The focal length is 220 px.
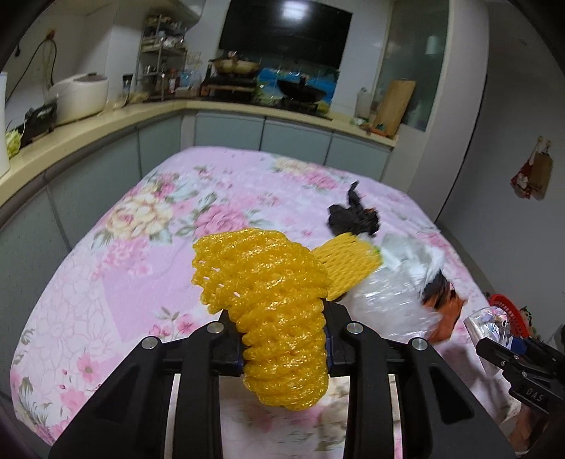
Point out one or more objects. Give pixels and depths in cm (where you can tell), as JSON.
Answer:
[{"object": "crumpled yellow foam fruit net", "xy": [271, 299]}, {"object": "pink floral tablecloth", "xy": [116, 290], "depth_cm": 16.5}]

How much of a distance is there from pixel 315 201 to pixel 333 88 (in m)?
1.424

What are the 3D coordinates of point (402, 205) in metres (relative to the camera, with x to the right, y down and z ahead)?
(0.303, -0.074, 0.487)

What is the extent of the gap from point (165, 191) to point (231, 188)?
0.375 ft

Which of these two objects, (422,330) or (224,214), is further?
(224,214)

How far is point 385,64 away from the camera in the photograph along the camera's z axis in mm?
1102

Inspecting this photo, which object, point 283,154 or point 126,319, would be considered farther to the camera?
point 283,154

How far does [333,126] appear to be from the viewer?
1015mm

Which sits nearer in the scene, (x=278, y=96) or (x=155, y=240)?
(x=155, y=240)

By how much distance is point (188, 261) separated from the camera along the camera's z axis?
0.726 feet

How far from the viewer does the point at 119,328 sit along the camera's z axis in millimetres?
136

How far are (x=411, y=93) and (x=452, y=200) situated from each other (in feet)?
5.410

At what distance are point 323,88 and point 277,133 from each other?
2.339ft

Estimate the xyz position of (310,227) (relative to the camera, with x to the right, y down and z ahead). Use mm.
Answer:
(42, -10, 321)

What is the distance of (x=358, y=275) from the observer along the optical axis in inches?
6.45

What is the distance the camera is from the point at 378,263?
0.174 meters

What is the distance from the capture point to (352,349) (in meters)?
0.068

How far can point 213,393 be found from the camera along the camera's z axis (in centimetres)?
4.7
